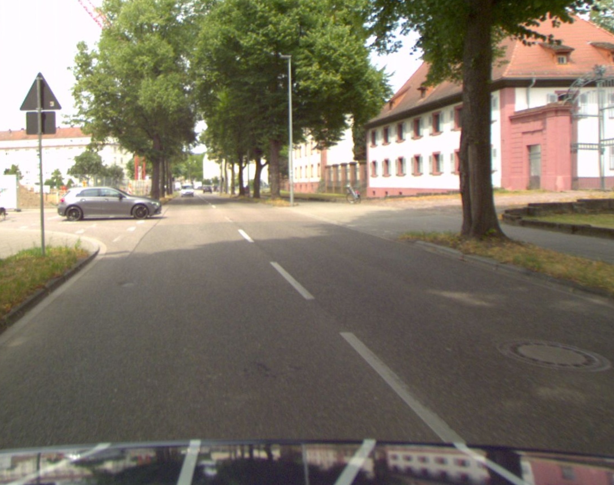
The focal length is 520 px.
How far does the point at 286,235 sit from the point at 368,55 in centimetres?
2063

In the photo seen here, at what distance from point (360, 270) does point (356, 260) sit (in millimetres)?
1098

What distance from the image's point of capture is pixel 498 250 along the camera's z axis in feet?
33.0

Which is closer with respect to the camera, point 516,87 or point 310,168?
point 516,87

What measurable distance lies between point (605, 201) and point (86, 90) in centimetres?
3019

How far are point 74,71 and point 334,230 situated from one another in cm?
2865

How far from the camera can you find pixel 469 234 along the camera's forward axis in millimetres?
10887

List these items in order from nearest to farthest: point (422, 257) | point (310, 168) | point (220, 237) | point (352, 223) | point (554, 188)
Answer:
point (422, 257)
point (220, 237)
point (352, 223)
point (554, 188)
point (310, 168)

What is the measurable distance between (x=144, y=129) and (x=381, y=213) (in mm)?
23268

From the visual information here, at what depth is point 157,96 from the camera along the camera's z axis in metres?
29.7

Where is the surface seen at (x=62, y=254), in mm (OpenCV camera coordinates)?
(-5102, 306, 10086)

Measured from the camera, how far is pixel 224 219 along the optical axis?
18032 mm

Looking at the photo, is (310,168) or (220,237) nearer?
(220,237)

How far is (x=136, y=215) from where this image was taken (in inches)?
810

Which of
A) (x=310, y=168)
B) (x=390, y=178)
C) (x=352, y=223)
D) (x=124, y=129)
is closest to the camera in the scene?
(x=352, y=223)

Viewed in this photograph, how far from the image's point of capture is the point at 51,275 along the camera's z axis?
781cm

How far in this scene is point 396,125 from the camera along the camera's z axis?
47.2 metres

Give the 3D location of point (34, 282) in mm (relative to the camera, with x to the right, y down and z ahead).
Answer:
(-4176, 656, 7369)

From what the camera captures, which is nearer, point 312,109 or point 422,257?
point 422,257

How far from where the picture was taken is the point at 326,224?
16.2 metres

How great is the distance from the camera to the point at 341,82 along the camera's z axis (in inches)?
1221

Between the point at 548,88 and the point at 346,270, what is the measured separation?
28.1 meters

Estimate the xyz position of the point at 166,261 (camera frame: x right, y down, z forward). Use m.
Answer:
(-2.91, 0.41, 10.34)
